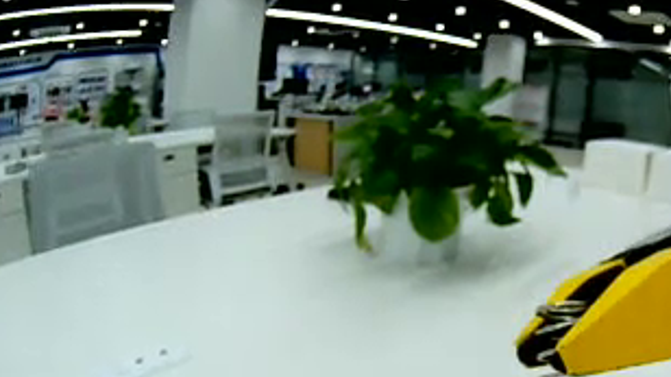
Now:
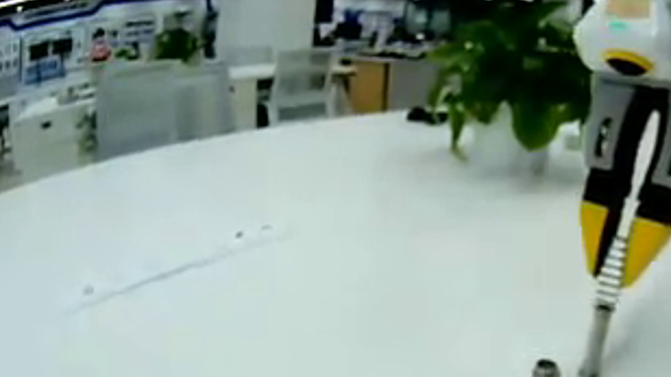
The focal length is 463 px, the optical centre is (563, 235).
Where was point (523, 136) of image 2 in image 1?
[423, 228]
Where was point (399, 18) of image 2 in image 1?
[347, 70]
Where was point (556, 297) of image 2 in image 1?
out of view
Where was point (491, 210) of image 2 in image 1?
[390, 316]
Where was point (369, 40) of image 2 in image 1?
[316, 95]
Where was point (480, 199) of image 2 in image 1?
[380, 302]
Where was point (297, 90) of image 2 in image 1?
[239, 154]
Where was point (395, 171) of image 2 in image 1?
[301, 269]
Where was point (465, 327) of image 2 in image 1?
out of view
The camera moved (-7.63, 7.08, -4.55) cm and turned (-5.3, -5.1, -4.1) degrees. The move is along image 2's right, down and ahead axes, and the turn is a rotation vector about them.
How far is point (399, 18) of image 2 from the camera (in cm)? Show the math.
In image 1: (347, 70)
Lens distortion: too large to triangulate
Depth by eye ≈ 548.3 cm
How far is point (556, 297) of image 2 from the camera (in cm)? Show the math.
In image 1: out of view, so can't triangulate
Depth by eye ≈ 42.8 cm
